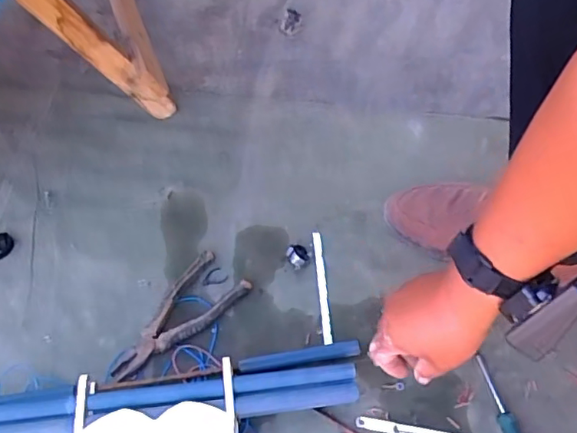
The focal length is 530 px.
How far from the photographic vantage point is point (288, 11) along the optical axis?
0.779 metres

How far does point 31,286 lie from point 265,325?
26.2 centimetres

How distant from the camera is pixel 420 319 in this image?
45.4 centimetres

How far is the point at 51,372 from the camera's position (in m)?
0.537

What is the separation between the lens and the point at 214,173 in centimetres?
66.1

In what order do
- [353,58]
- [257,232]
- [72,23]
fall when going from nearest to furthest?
[72,23] < [257,232] < [353,58]

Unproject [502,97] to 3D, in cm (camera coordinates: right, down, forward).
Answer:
(29.1, -16.1, 72.9)

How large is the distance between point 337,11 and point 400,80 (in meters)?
0.161

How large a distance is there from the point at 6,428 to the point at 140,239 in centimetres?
23.5

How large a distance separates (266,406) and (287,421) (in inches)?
1.94

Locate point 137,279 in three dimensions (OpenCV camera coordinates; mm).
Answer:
(-168, 70, 595)

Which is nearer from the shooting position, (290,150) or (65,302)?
(65,302)

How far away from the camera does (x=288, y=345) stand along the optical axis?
0.569 metres

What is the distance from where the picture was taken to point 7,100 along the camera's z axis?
2.315 feet

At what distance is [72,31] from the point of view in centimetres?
55.0

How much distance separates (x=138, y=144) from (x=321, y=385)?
0.381m

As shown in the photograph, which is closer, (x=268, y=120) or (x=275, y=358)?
(x=275, y=358)

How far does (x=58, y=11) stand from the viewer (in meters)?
0.525

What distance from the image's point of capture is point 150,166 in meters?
0.667

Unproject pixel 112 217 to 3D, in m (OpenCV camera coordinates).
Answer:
(-0.210, 0.001, 0.636)

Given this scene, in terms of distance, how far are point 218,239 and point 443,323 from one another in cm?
28.6

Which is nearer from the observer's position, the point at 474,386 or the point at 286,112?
the point at 474,386

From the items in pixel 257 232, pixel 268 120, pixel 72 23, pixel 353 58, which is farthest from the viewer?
pixel 353 58
